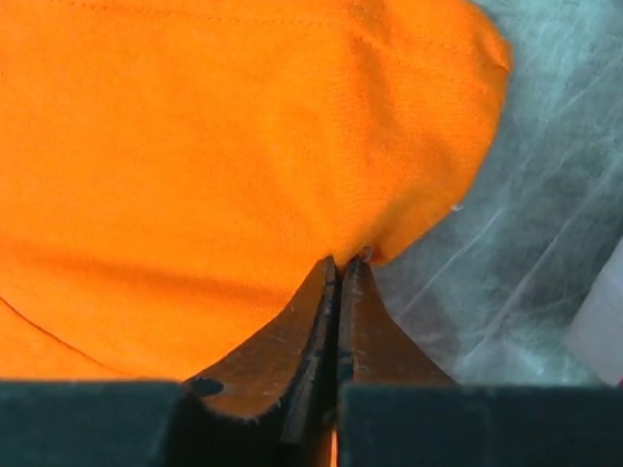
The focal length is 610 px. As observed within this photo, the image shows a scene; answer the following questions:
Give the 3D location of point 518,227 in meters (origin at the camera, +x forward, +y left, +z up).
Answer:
(0.162, -0.056, 0.002)

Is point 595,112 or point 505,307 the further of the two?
point 505,307

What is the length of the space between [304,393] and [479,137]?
85mm

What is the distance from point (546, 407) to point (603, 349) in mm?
131

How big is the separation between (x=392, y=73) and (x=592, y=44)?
0.169ft

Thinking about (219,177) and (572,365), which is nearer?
(219,177)

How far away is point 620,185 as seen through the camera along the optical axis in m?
0.154

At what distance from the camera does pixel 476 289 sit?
170 mm

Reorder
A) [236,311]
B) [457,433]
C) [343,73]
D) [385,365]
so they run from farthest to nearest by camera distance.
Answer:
1. [236,311]
2. [343,73]
3. [385,365]
4. [457,433]

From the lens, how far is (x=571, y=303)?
0.169m

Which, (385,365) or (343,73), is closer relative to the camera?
(385,365)

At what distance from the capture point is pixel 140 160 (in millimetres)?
154

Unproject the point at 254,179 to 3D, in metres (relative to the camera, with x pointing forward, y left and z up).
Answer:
(0.152, 0.014, 0.013)

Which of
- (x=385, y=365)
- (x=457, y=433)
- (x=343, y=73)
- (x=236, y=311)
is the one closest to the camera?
(x=457, y=433)

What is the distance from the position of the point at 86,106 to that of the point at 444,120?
0.086 meters

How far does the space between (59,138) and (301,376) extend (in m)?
0.103

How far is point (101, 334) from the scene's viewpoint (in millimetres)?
171

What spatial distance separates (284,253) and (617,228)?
3.54 inches

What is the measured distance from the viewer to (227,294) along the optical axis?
6.44 inches

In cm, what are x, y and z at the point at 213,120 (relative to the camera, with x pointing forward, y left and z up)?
(14.9, 2.4, 2.7)

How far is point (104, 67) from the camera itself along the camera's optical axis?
0.147 m

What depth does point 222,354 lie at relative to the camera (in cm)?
17.1

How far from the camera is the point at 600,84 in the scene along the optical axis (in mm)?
145
